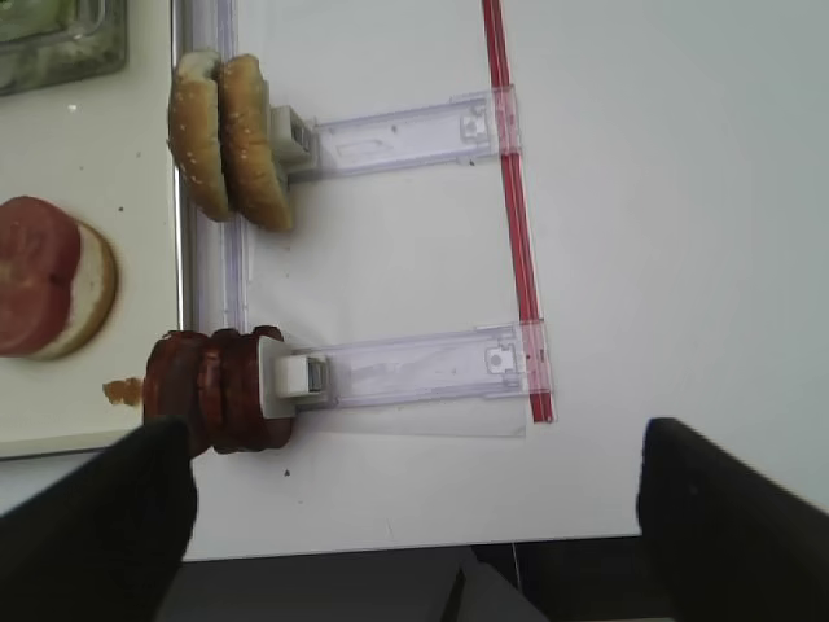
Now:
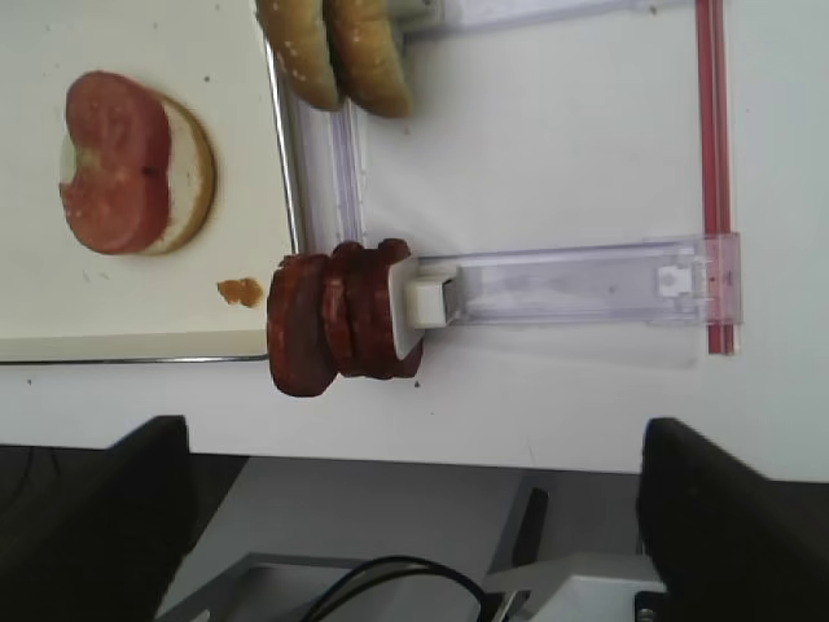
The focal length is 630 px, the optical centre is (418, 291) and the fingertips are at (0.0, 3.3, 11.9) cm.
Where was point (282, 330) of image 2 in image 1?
[158, 383]
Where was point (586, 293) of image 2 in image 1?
[433, 375]
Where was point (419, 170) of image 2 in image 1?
[296, 278]
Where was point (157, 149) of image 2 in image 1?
[66, 260]
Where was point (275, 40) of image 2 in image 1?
[180, 154]
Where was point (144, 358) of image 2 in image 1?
[24, 455]
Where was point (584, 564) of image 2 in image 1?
out of view
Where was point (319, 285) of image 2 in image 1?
[197, 356]
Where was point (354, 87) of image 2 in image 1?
[241, 196]
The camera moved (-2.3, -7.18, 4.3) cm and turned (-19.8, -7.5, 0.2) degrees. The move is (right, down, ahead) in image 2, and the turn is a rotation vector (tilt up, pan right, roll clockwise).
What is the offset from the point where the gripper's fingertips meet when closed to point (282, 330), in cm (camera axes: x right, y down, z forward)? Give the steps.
Match in image 1: (158, 383)
Lens distortion: small
Without the rotation = (158, 383) rotated by (19.8, 7.5, -0.2) degrees = (249, 164)
Disparity in y = 164 - 330 = -166 px
Pixels from centre = 164 - 291 = -127 px
Depth = (focal length × move down - pixels from centre × move ahead) / disparity = (630 × (-7.18) - (-127) × 4.3) / (-166) = (-4523.4 - (-546.1)) / (-166) = -3977.3 / (-166) = 24.0 cm
Right of the camera = (x - centre x) × depth / focal length = (282 - 418) × 24.0 / 630 = -5.2 cm
Down from the camera = (y - centre y) × depth / focal length = (330 - 291) × 24.0 / 630 = 1.5 cm
From the fingertips = (right, down, depth) - fingertips = (-5.2, 1.5, 24.0) - (0.0, 3.3, 11.9) = (-5.2, -1.8, 12.1) cm
Would the fingertips close on that exact spot? no
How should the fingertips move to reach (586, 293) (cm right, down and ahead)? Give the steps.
Match in image 1: (433, 375)
Lens distortion: small
Without the rotation = (433, 375) rotated by (19.8, 7.5, -0.2) degrees = (518, 154)
Disparity in y = 154 - 293 = -139 px
Pixels from centre = 154 - 291 = -137 px
Depth = (focal length × move down - pixels from centre × move ahead) / disparity = (630 × (-7.18) - (-137) × 4.3) / (-139) = (-4523.4 - (-589.1)) / (-139) = -3934.3 / (-139) = 28.3 cm
Right of the camera = (x - centre x) × depth / focal length = (586 - 418) × 28.3 / 630 = 7.5 cm
Down from the camera = (y - centre y) × depth / focal length = (293 - 291) × 28.3 / 630 = 0.1 cm
From the fingertips = (right, down, depth) - fingertips = (7.5, 0.1, 28.3) - (0.0, 3.3, 11.9) = (7.5, -3.2, 16.4) cm
Would the fingertips close on that exact spot? no
